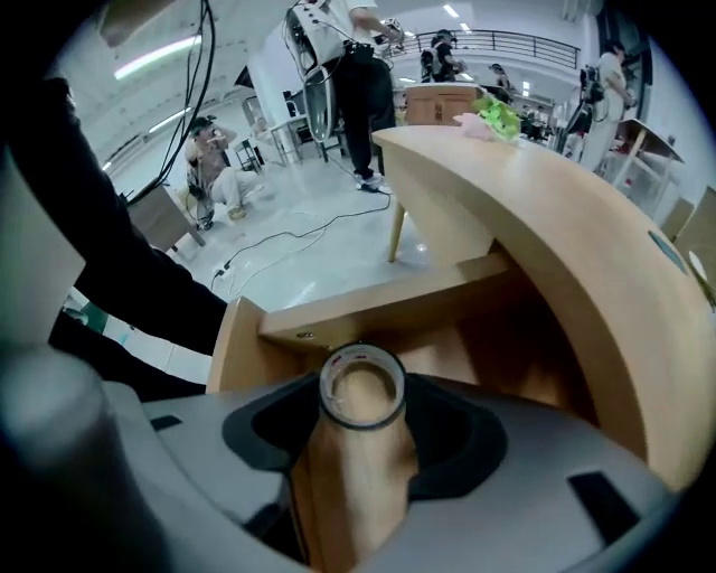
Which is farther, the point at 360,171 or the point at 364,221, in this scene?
the point at 360,171

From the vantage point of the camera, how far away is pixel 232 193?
1.225m

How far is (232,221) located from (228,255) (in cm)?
71.7

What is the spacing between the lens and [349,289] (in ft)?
2.191

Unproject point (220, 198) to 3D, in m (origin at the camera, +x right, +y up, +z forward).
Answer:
(-1.363, 0.905, 1.243)

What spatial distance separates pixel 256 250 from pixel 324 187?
34.58 inches

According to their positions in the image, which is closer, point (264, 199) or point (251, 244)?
point (251, 244)

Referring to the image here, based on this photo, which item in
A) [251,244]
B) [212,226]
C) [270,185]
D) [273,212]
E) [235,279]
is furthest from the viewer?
[270,185]

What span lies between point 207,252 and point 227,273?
57.4 centimetres

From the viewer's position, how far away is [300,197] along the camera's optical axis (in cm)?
133.1

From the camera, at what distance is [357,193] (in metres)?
1.182

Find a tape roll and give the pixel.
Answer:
[361,351]

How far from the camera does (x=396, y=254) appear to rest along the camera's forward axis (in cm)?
73.8

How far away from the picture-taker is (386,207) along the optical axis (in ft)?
3.244

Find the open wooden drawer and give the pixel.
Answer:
(335, 318)

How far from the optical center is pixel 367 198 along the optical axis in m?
1.094

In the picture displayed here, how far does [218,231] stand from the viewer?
131.2 centimetres

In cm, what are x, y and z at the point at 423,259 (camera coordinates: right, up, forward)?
(27.1, 14.2, 70.5)

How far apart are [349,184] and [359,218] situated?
635 millimetres
